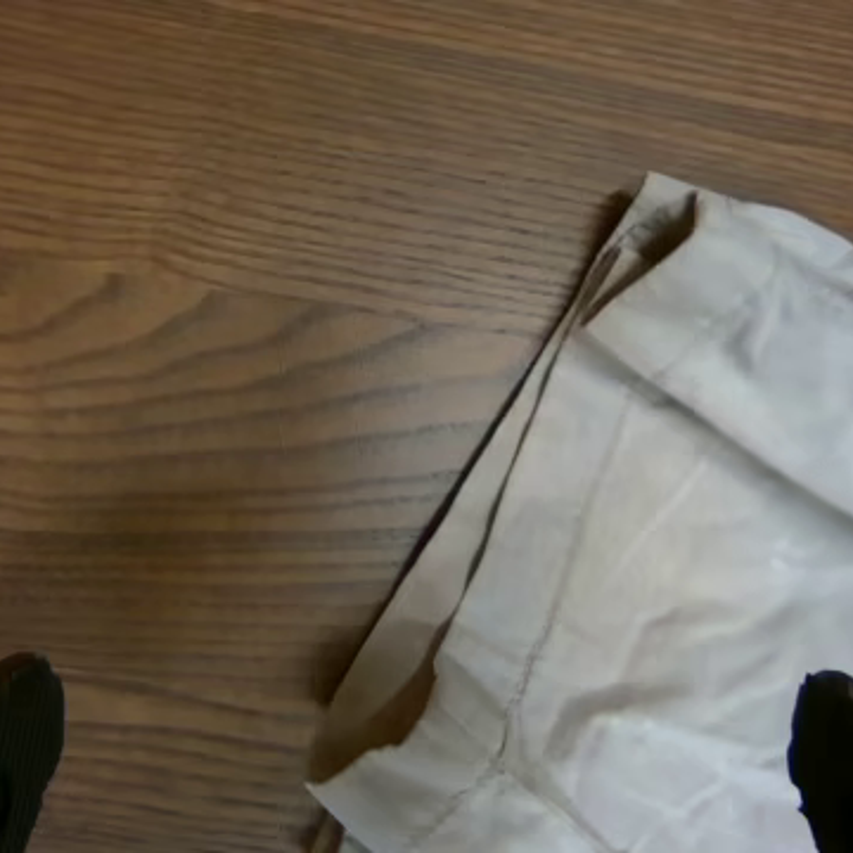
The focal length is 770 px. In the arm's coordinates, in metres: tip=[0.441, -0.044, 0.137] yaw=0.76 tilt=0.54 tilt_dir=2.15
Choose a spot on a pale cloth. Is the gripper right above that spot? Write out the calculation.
Pale cloth: pixel (832, 465)
Spot straight below the gripper: (376, 574)
Offset right in the image ≈ 0.150 m
Offset up in the image ≈ 0.035 m
Image right, in the arm's axes = (cos(yaw), sin(yaw)) = (cos(0.76), sin(0.76)) = (0.725, 0.689)
Image up, in the arm's axes = (-sin(yaw), cos(yaw)) = (-0.689, 0.725)
Move = offset right × image right + offset up × image up = 0.150 × (0.725, 0.689) + 0.035 × (-0.689, 0.725) = (0.085, 0.129) m
New position = tip + move = (0.441, -0.044) + (0.085, 0.129) = (0.526, 0.085) m
Distance to move = √(0.085² + 0.129²) = 0.154 m
Lined up (within 0.02 m)? 0.154 ≥ 0.02, so no
